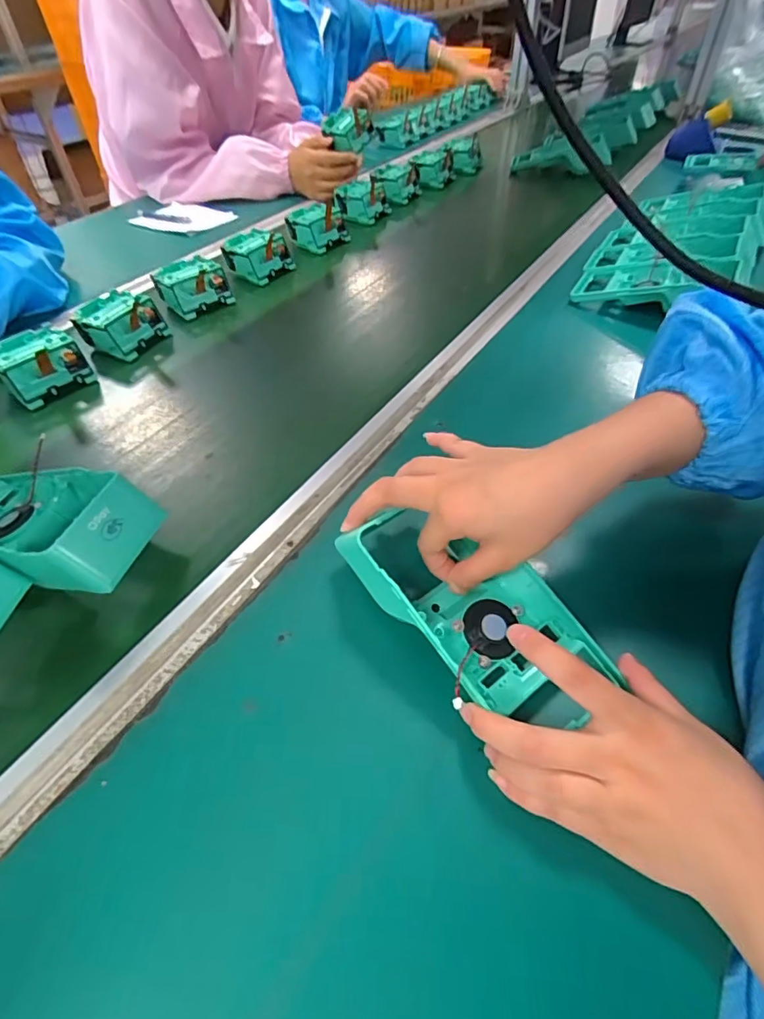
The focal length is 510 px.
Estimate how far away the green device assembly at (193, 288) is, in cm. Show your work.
Endpoints: (159, 297), (225, 271)
True span ≈ 8.9 cm
Apparent span = √((225 - 159)² + (297 - 271)²) = 71 px
Depth = focal length × true span / apparent span = 510 × 8.9 / 71 = 63.9 cm
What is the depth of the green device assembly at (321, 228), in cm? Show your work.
Endpoints: (290, 238), (343, 217)
True span ≈ 8.5 cm
Apparent span = √((343 - 290)² + (238 - 217)²) = 57 px
Depth = focal length × true span / apparent span = 510 × 8.5 / 57 = 76.1 cm
